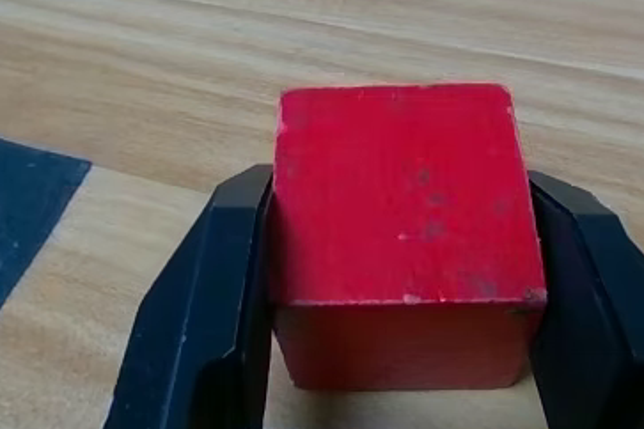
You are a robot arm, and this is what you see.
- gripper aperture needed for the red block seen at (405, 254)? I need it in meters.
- 0.040 meters
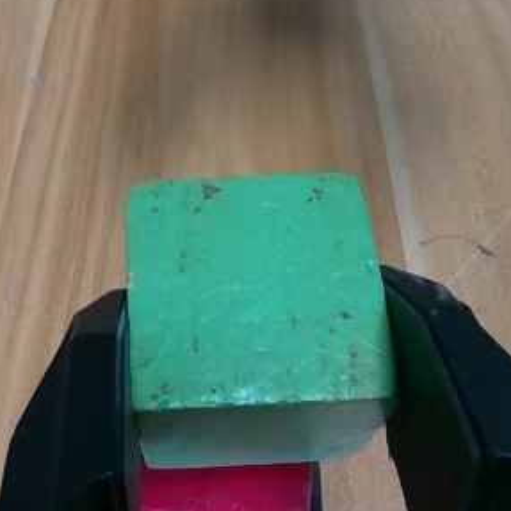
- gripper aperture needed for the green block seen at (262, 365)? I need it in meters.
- 0.041 meters
